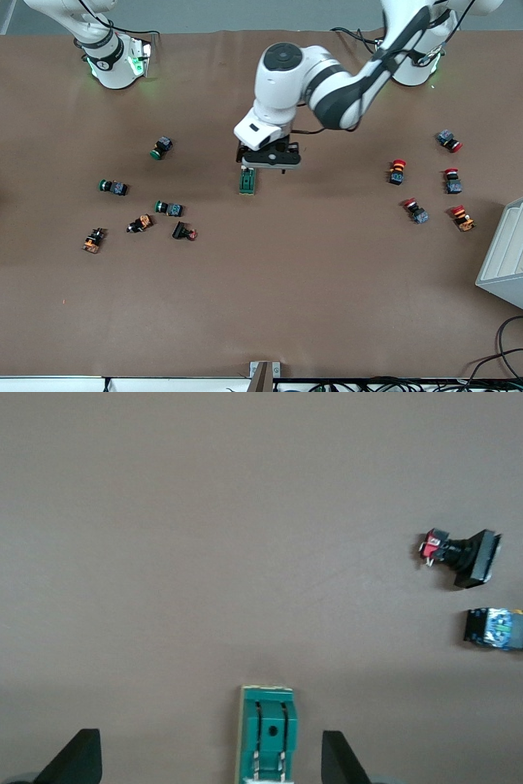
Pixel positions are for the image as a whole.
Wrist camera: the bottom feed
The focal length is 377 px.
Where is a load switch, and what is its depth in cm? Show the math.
Pixel: (266, 761)
Endpoints: (236, 758), (292, 761)
Span in pixels = sqrt((292 - 236)^2 + (761 - 758)^2) = 56 px
Actual span: about 4.6 cm
Distance from the camera = focal length * actual span / span in pixels = 377 * 4.6 / 56 = 31.0 cm
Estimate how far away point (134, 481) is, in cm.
34.9
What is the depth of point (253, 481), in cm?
36.0
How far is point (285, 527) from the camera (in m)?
0.361
